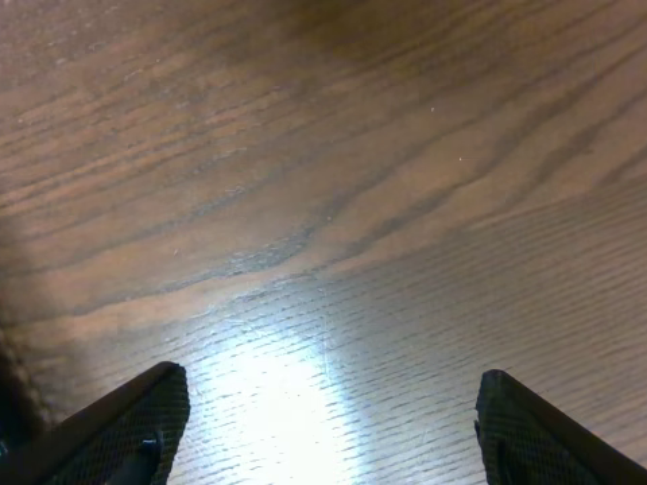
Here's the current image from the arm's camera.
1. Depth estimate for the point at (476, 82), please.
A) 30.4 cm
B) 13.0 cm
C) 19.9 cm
C
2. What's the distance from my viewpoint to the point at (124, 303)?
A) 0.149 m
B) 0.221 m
B
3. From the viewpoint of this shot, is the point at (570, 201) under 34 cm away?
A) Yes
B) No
A
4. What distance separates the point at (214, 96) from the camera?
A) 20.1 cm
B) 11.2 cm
A
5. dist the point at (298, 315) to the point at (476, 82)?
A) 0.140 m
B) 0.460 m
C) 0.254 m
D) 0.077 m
A
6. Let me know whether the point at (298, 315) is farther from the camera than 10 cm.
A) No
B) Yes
B
